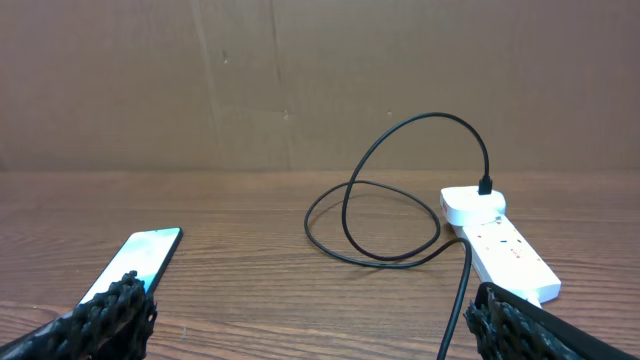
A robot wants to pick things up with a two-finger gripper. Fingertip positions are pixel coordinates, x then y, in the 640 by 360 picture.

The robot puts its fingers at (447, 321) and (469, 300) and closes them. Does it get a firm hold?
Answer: No

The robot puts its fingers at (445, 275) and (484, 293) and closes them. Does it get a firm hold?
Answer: Yes

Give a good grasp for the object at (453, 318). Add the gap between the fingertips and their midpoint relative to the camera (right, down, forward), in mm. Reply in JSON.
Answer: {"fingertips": [[443, 296], [481, 307]], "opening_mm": 26, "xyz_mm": [108, 92, 240]}

